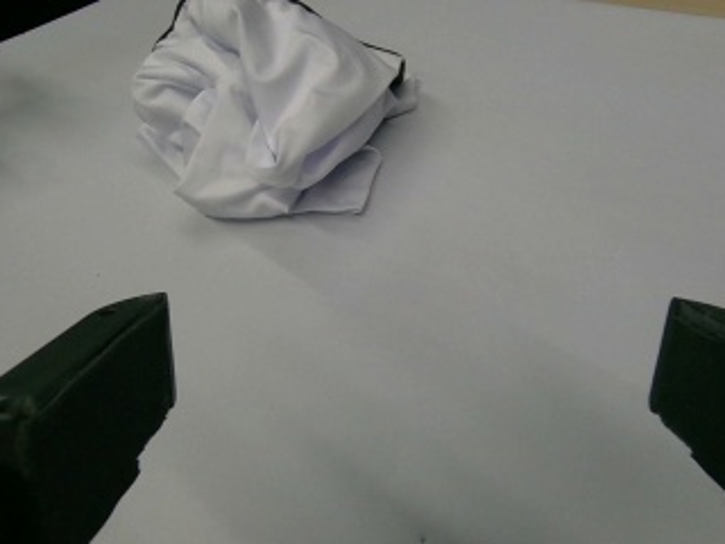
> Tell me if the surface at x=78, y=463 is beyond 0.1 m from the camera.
No
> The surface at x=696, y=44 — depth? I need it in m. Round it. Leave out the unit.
0.31
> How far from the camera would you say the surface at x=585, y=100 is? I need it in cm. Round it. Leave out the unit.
28
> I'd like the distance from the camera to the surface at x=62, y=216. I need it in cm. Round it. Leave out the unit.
28
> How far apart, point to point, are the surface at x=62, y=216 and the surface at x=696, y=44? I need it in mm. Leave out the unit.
401
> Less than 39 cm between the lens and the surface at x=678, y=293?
Yes
